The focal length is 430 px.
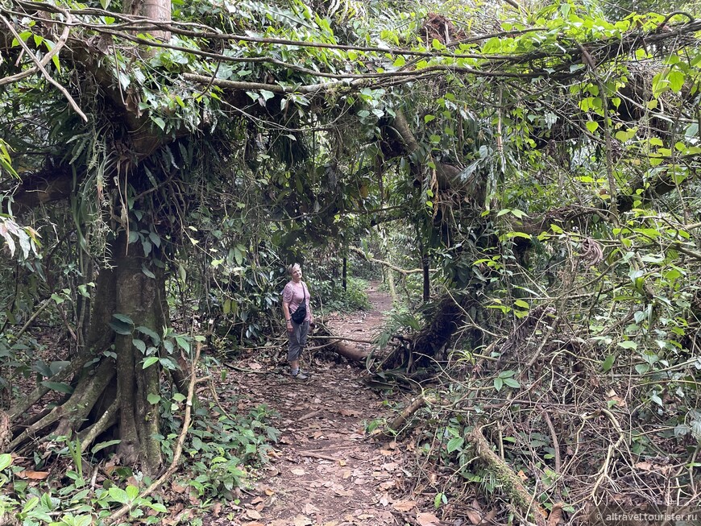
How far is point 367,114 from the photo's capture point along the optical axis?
14.0 ft

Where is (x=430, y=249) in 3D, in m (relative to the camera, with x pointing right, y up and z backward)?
(1.09, 0.19, -5.84)

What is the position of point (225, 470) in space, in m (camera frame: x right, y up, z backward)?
(-1.04, -1.73, -3.57)

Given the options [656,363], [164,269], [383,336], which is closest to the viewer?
[656,363]

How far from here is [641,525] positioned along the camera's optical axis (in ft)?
8.22

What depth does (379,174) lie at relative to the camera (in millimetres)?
5164

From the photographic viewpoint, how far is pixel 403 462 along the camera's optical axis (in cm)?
396

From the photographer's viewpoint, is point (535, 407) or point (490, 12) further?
point (490, 12)

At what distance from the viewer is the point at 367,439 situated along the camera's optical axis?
466 cm

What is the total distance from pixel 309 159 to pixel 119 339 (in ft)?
8.87

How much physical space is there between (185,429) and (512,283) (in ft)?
12.1

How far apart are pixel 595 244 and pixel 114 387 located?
4.14m

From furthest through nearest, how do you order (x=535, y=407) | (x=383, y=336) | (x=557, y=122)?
(x=383, y=336)
(x=557, y=122)
(x=535, y=407)

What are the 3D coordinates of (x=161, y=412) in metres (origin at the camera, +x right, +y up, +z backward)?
(-1.75, -1.39, -3.97)

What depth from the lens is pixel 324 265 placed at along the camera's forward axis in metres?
10.2

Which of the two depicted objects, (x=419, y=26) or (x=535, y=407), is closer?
(x=535, y=407)

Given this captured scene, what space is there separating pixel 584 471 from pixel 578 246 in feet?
5.39

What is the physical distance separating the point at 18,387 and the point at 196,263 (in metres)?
2.68

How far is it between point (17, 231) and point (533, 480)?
3.60 m

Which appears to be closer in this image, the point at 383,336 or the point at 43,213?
the point at 43,213

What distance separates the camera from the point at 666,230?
2619mm

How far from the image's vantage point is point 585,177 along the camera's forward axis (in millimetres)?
3361

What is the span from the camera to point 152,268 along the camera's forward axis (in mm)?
4117
